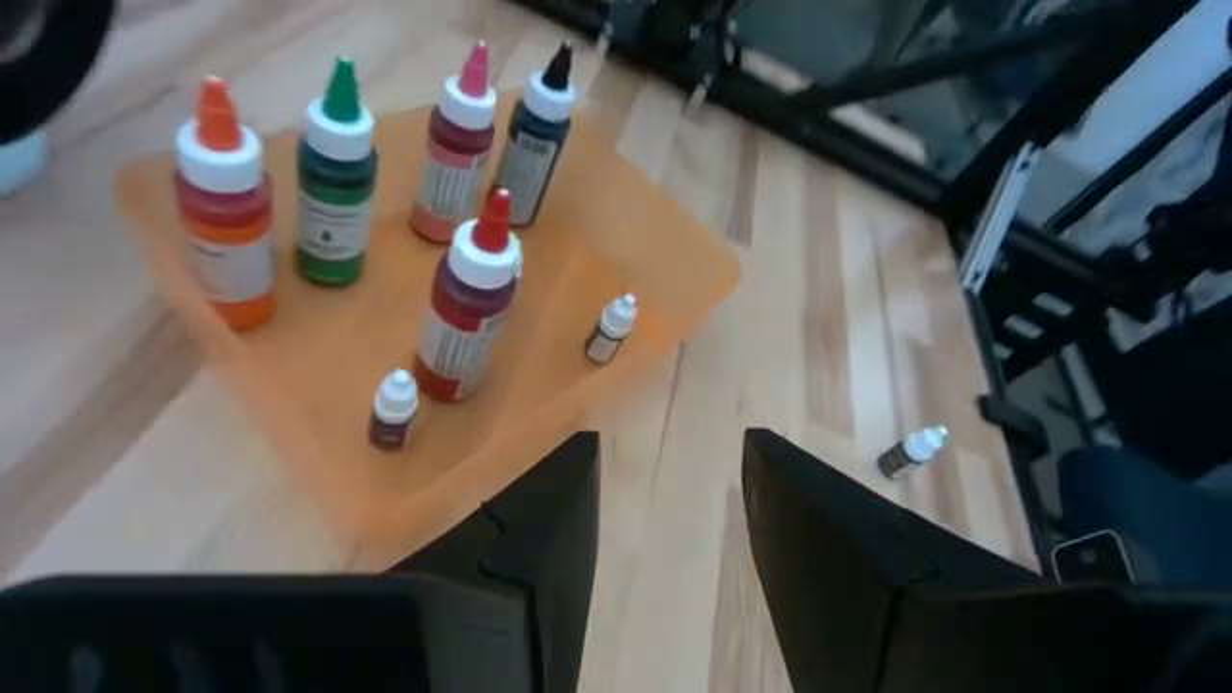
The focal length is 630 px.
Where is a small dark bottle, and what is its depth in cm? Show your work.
Location: (541, 122)
Edges: (510, 124), (563, 142)
Apparent size = sqrt((563 - 510)^2 + (142 - 124)^2) = 56 px
True size: about 3.2 cm
Depth = focal length * true size / apparent size = 630 * 3.2 / 56 = 36.0 cm
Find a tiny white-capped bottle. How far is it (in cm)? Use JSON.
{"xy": [613, 326], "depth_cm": 34.9}
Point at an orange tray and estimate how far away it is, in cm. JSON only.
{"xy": [613, 241], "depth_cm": 42.7}
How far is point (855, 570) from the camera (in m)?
0.065
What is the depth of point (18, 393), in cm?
24.7
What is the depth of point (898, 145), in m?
0.739
